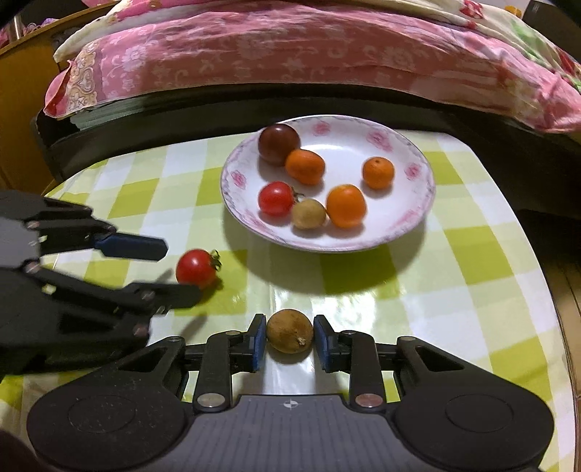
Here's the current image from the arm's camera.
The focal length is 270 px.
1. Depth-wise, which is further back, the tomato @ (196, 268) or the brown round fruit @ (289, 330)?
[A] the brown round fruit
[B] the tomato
B
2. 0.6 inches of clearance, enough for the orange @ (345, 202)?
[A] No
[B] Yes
A
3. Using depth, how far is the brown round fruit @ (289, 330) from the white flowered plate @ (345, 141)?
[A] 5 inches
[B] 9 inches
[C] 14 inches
B
